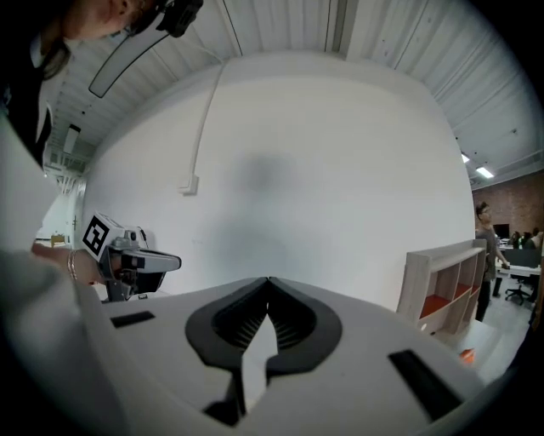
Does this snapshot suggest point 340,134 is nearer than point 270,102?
Yes

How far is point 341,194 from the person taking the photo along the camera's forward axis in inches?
18.35

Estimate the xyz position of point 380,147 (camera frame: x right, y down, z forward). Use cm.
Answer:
(51.5, -31.9, 45.7)

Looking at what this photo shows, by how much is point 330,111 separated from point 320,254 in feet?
2.19

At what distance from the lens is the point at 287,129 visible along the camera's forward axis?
52.1 centimetres

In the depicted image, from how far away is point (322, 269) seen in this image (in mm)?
450

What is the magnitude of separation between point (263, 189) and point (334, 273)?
1.418ft

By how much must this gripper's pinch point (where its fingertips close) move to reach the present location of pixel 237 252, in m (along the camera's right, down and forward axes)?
(-0.129, 0.096, 0.392)

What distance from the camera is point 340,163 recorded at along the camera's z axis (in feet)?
1.56

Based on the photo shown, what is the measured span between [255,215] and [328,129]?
51.3 cm

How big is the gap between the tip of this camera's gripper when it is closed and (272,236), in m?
0.38

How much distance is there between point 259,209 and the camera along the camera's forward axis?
19.80 inches

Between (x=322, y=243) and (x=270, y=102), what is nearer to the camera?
(x=322, y=243)

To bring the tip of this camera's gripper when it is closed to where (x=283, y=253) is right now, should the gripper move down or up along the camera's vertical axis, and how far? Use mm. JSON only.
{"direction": "down", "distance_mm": 91}

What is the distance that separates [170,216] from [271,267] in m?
0.56

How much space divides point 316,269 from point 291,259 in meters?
0.11

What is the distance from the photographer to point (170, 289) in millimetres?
526

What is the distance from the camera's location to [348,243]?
445 mm

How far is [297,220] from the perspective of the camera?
0.48 m

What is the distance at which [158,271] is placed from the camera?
0.16 metres

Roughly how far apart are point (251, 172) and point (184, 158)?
40.3 cm

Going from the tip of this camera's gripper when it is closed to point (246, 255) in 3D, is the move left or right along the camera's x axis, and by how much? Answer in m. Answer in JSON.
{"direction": "left", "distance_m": 0.093}

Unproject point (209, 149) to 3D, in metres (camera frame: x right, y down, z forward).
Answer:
(-0.308, -0.329, 0.566)

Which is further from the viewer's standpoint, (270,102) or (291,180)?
(270,102)

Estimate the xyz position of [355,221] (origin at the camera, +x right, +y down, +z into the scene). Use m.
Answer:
(0.329, 0.025, 0.449)
